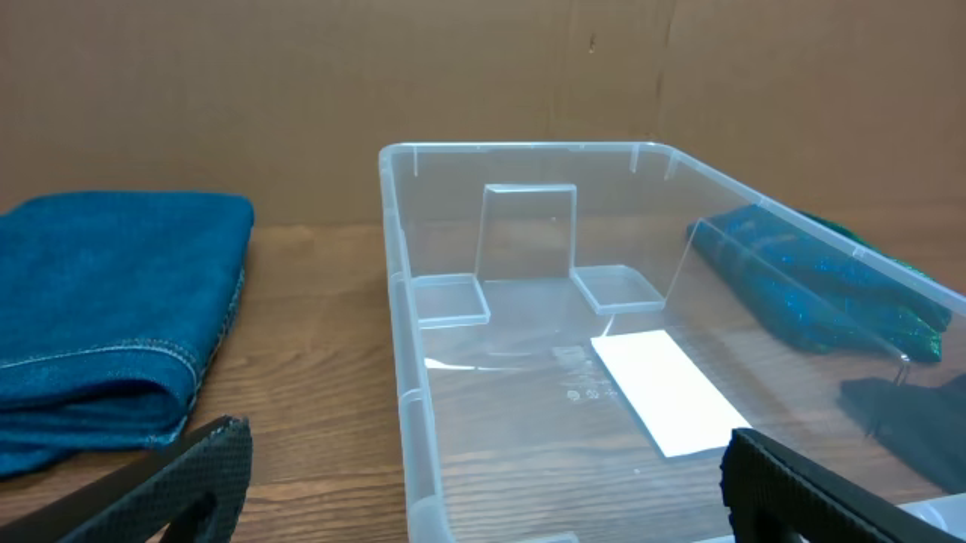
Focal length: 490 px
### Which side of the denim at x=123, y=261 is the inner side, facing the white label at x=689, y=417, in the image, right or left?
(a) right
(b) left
a

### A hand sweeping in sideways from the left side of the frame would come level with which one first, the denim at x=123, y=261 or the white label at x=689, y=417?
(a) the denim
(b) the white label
a

